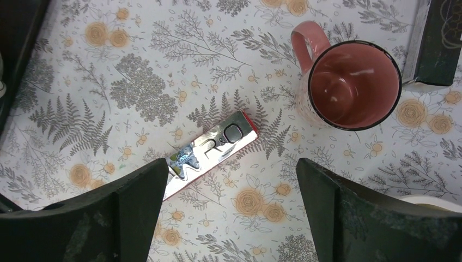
Q1. With a dark bar growing down from the image's top, would the handle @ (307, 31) stay uncovered longer than the mug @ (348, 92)?
A1. No

Q2. If only the handle can be moved, which way, right or left, should it go in the camera image to line up with the gripper?
A2. Left

Q3. The mug never gets reached by a sideways scan starting at the image centre if the scan goes which way, right or left?
A3. Left

Q4. To push the handle away from the gripper, which side of it should your hand go on, right or left, as seen from the camera?
A4. Left

Q5. If the image were flipped top to bottom before planning, on which side, right or left, would the mug appear?
A5. Right

